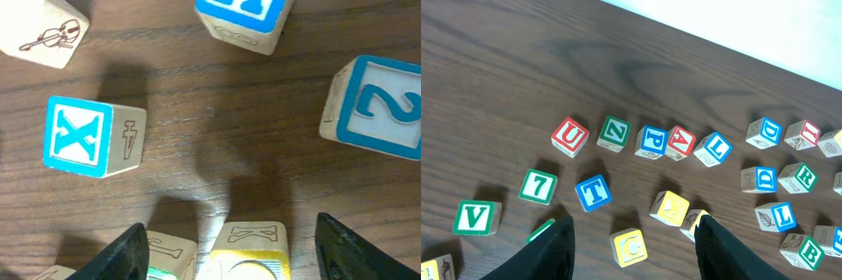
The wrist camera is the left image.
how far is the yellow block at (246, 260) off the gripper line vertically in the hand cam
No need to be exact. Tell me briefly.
Approximately 11 mm down.
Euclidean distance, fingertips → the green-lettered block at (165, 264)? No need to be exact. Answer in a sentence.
It measures 32 mm.
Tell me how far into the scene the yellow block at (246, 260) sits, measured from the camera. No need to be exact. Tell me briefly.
Maybe 101 mm.
